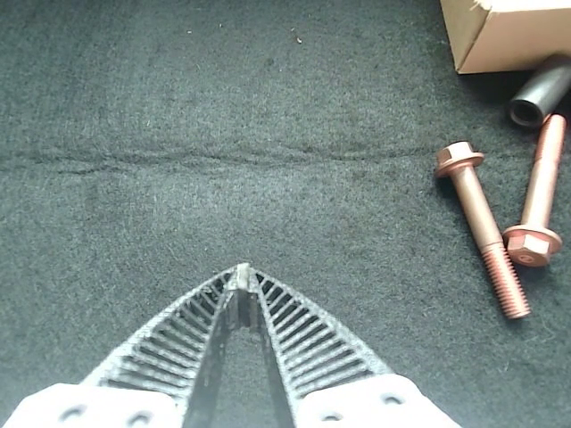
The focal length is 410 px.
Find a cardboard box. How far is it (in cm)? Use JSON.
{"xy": [494, 35], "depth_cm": 18.6}
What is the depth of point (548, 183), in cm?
17.4
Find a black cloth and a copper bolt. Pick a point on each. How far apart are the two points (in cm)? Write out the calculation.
Black cloth: pixel (183, 142), depth ≈ 19.5 cm
Copper bolt: pixel (459, 160), depth ≈ 17.4 cm
Gap across the image ≈ 12.3 cm
Depth gap = 19.5 - 17.4 = 2.1 cm
Total distance = √(gap across the image² + depth gap²) = √(12.3² + 2.1²) = 12.5 cm
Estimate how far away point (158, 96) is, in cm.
20.5
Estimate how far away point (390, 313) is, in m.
0.163
